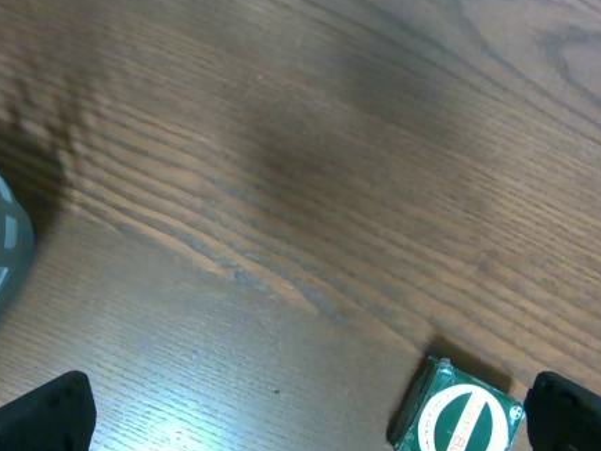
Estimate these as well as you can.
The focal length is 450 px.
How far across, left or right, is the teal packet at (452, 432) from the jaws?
right: 8.7 cm
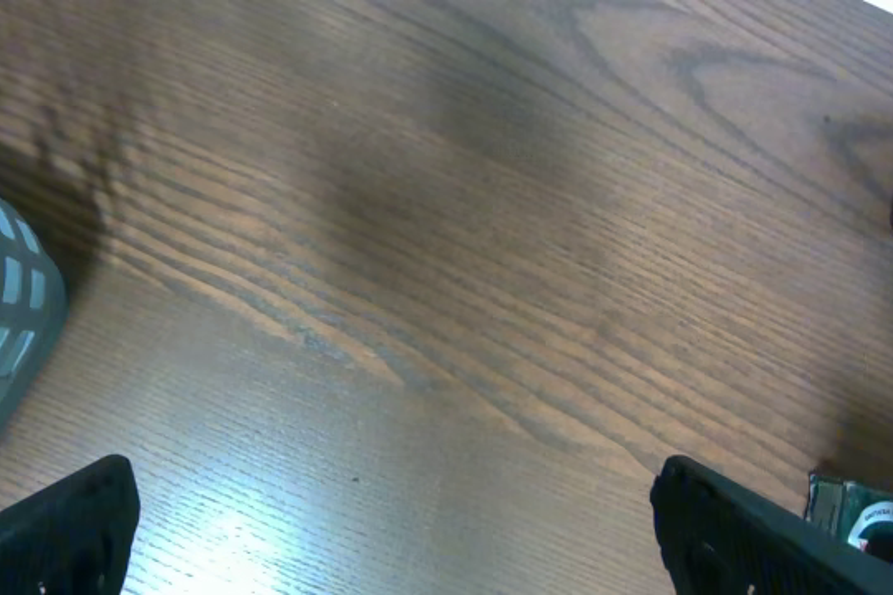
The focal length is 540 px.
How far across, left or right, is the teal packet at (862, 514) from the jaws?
right: 24.7 cm
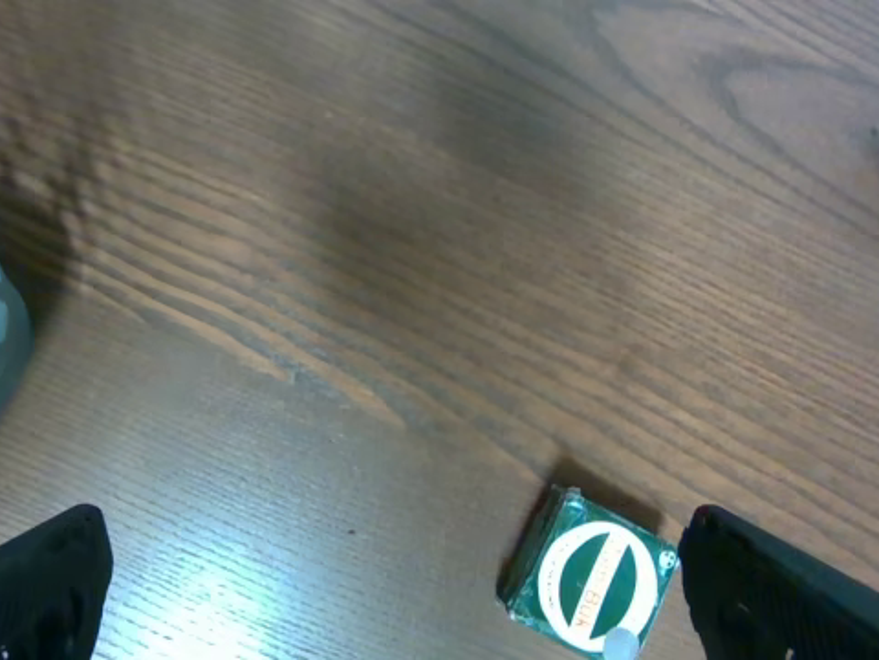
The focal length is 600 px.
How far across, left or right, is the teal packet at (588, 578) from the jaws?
right: 9.0 cm
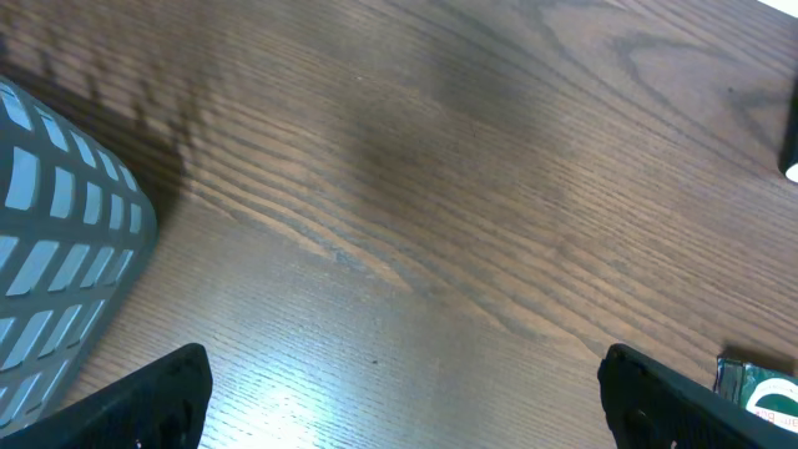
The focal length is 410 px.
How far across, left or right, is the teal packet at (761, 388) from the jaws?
right: 26.2 cm
